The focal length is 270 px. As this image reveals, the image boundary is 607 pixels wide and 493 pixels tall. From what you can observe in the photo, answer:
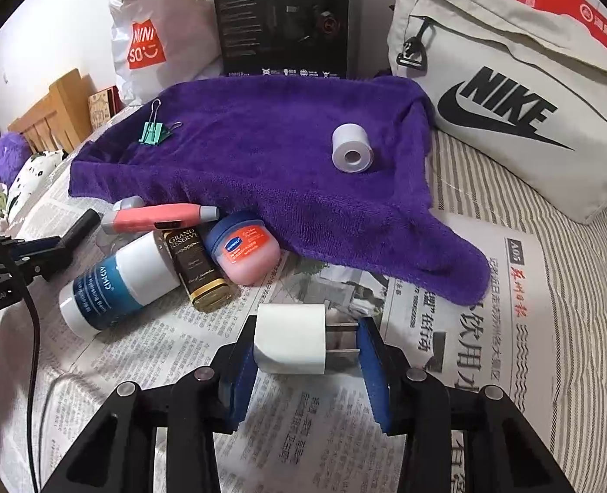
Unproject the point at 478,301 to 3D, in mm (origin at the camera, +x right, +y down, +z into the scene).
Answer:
(97, 30, 123)

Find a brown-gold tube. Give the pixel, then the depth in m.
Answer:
[197,270], 0.143 m

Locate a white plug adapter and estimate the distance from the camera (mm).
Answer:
(290,338), 100 mm

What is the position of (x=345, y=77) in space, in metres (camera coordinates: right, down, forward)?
(0.060, -0.249, 0.333)

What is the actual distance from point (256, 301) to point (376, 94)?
24.3cm

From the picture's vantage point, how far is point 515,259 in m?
0.137

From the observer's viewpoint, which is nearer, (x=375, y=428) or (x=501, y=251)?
(x=375, y=428)

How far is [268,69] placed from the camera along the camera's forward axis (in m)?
0.354

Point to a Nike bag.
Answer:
(523, 103)

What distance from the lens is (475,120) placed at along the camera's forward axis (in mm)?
203

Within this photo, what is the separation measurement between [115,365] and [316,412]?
0.114 m

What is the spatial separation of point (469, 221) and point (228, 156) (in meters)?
0.204

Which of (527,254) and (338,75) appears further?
(338,75)

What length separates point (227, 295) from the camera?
14.0cm

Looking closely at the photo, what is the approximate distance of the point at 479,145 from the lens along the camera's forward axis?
0.719 feet

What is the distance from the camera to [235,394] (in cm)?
6.7

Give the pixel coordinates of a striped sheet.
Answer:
(588,307)

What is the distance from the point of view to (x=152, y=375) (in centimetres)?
11.2

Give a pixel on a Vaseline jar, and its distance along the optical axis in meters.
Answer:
(245, 249), 0.139 meters

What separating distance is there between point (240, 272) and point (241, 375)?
0.067m

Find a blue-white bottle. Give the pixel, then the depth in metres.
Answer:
(118, 281), 0.116 metres

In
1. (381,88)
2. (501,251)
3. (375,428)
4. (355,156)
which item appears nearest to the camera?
(375,428)

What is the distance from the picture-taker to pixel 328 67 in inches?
12.82
